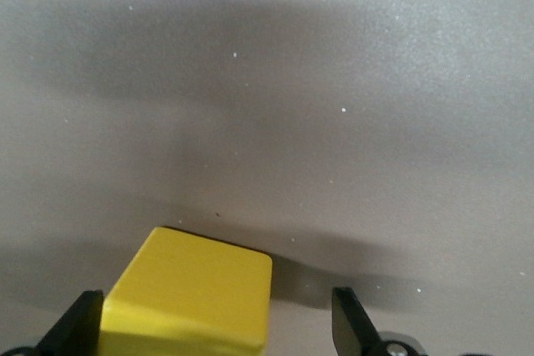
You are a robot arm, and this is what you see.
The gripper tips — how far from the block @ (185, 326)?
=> 0.047 metres.
